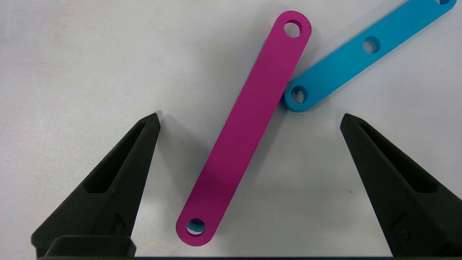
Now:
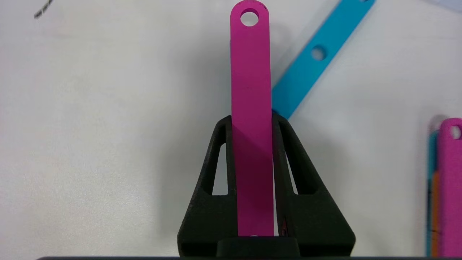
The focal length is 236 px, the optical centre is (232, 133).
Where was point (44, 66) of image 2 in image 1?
[131, 14]
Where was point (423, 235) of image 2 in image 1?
out of view
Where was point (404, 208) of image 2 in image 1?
out of view
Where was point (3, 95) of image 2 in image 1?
[92, 39]
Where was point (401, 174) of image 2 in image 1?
out of view
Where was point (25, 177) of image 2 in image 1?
[105, 122]
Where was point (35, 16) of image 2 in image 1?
out of view
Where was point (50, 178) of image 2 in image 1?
[127, 126]
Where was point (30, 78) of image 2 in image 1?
[117, 25]
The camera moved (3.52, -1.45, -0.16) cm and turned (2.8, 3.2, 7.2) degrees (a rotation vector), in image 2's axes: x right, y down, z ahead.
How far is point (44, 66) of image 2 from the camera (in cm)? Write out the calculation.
In image 1: (131, 14)
Lens distortion: small
Without the rotation = (131, 14) rotated by (-2.8, -3.2, -7.2) degrees = (104, 39)
Parallax in x = 104 - 44 = 60 px
Pixels from centre = 104 - 232 = -128 px
Depth = (focal length * move right - pixels from centre * move ahead) / parallax = (236 * 3.52 - (-128) * (-0.16)) / 60 = (830.72 - 20.48) / 60 = 810.24 / 60 = 13.5 cm
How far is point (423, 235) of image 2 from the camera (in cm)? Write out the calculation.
In image 1: out of view, so can't triangulate
Depth ≈ 15.2 cm
